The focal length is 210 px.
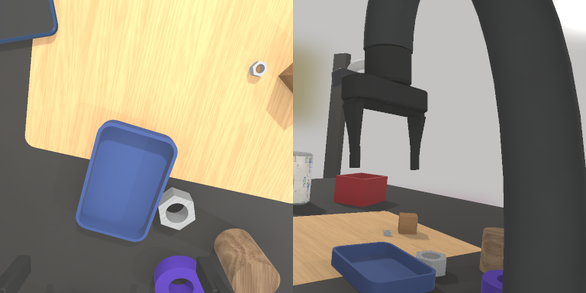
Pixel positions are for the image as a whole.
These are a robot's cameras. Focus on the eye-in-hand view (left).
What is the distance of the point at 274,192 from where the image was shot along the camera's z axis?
0.26 metres

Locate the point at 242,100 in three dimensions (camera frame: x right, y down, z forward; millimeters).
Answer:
(99, -47, 225)

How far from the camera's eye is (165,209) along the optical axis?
0.23m

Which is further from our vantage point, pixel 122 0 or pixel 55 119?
pixel 55 119

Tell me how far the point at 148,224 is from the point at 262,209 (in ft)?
0.45

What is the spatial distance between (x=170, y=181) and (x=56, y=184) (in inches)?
5.30

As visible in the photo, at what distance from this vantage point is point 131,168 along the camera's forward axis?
238mm

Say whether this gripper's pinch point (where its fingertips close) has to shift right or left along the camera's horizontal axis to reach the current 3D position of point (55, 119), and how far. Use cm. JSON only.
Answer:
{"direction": "left", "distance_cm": 8.1}

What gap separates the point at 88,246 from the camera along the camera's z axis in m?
0.27

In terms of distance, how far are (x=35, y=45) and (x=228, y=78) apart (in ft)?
0.64

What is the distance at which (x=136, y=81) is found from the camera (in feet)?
0.71

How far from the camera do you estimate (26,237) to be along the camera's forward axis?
0.26 m

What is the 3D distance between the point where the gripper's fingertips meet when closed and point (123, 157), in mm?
127

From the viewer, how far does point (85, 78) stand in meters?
0.21

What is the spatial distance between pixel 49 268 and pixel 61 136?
18.8 centimetres

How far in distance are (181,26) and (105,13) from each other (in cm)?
7.4

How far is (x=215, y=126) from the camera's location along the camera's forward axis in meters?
0.23

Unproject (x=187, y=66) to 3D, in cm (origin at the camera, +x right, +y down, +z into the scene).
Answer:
(4.1, -8.0, 21.4)

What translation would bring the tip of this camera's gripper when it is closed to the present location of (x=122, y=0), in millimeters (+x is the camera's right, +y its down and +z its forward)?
(-3, -204, 77)

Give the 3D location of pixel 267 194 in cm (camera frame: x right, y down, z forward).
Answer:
(14.0, 5.6, 25.5)

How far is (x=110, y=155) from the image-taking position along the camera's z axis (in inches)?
9.16

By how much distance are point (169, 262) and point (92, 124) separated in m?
0.20
